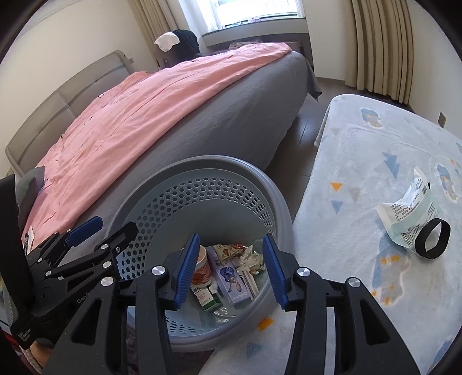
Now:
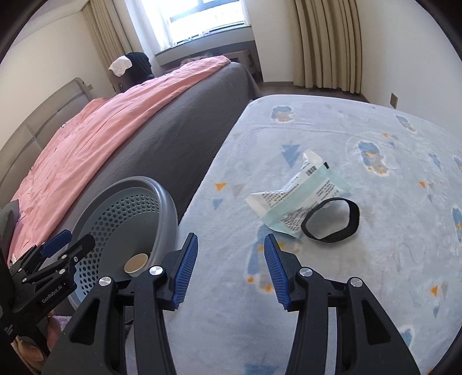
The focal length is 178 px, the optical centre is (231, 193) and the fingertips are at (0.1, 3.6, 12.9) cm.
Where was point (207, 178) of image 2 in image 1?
[317, 173]
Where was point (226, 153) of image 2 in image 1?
[332, 148]
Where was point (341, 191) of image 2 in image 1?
[436, 212]
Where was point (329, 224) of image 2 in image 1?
[426, 241]
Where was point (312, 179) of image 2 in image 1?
[426, 198]
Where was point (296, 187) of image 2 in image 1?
[418, 204]
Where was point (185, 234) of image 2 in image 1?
[306, 240]
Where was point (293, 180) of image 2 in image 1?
[415, 196]
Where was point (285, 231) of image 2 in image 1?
[404, 245]
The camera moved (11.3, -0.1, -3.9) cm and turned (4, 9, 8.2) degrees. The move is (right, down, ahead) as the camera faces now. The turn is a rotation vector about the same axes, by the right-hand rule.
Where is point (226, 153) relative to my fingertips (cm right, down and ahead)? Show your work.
Same point in image 1: (332, 148)
Lens distortion: too large to triangulate
Estimated depth ~ 29.9 cm
Right of the camera = (x - centre x) * depth / focal length = (226 - 231) * 29.9 / 178 = -0.8 cm
Down from the camera = (y - centre y) * depth / focal length = (153 - 193) * 29.9 / 178 = -6.7 cm
Offset = (right, down, depth) - fingertips = (-0.8, -6.7, 29.9) - (0.1, 3.6, 12.9) = (-0.9, -10.3, 17.0) cm
Is that point where the fingertips would close? no
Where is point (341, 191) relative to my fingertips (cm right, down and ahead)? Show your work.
Same point in image 1: (436, 212)
Lens distortion: too large to triangulate
Estimated depth ~ 18.1 cm
Right of the camera ~ 13.0 cm
Down from the camera ~ -0.2 cm
Offset = (right, down, depth) - fingertips = (13.0, -0.2, 18.1) - (0.1, 3.6, 12.9) = (12.9, -3.8, 5.2) cm
Is that point where the fingertips would close? no
